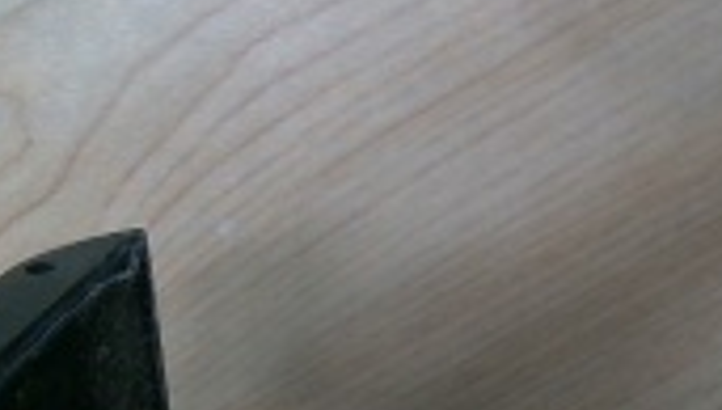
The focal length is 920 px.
Question: What's the range from the camera to pixel <475, 230>? Tell me briefly.
Answer: From the lens, pixel <475, 230> is about 0.109m away.

Question: Estimate how far from the lens pixel <635, 314> is. Tell me briefly.
Answer: The photo places pixel <635, 314> at a depth of 0.107m.

Question: Quick check: how far is pixel <166, 247> from pixel <27, 86>? Use a full sentence.
Answer: The actual distance between pixel <166, 247> and pixel <27, 86> is close to 0.025m.

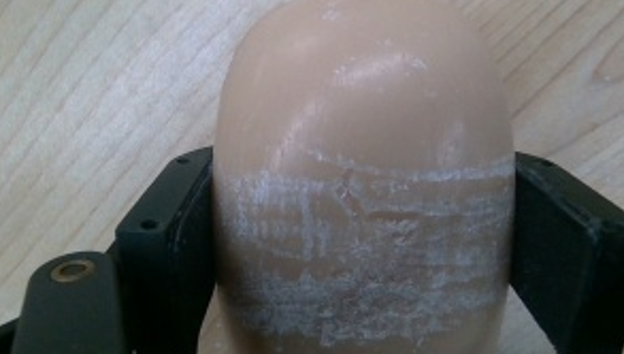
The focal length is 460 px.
Question: What's the range from the camera to pixel <597, 199>? Tell me briefly.
Answer: From the lens, pixel <597, 199> is about 0.074m away.

Question: Estimate how far from the lens pixel <486, 256> is. Tell me briefly.
Answer: The photo places pixel <486, 256> at a depth of 0.074m.

Question: Quick check: how far is pixel <250, 224> from pixel <597, 199>? Use a full sentence.
Answer: The actual distance between pixel <250, 224> and pixel <597, 199> is close to 0.055m.

